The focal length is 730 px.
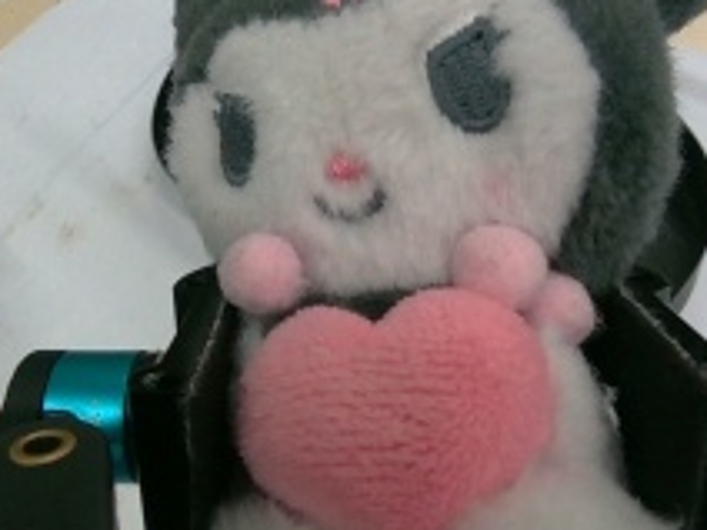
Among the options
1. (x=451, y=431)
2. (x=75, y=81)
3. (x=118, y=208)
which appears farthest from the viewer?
(x=75, y=81)

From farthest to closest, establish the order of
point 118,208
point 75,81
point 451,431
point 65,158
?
1. point 75,81
2. point 65,158
3. point 118,208
4. point 451,431

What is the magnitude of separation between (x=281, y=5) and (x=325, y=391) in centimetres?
4.3

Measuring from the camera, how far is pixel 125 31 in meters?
0.493

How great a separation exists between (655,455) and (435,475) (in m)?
0.031

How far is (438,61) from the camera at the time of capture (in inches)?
3.03

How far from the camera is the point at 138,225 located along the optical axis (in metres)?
0.401

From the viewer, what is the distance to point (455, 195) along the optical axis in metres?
0.079

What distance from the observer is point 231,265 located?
82 millimetres

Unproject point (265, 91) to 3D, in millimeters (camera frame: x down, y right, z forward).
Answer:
(-19, -10, 81)

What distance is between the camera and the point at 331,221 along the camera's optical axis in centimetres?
8.1

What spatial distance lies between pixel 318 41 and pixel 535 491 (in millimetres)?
51

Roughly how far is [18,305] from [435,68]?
14.66 inches

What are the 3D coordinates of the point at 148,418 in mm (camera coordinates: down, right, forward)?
(16, -21, 73)

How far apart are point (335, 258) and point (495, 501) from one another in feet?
0.102

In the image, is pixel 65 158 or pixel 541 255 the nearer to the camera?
pixel 541 255

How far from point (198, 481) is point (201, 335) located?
16 mm

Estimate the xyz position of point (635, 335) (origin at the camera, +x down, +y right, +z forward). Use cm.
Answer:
(0.8, 3.3, 8.5)

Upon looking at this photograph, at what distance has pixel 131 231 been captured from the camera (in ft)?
1.312

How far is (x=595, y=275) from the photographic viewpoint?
0.086 metres

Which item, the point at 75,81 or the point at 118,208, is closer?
the point at 118,208

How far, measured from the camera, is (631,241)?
8.5cm

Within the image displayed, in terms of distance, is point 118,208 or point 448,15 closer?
point 448,15
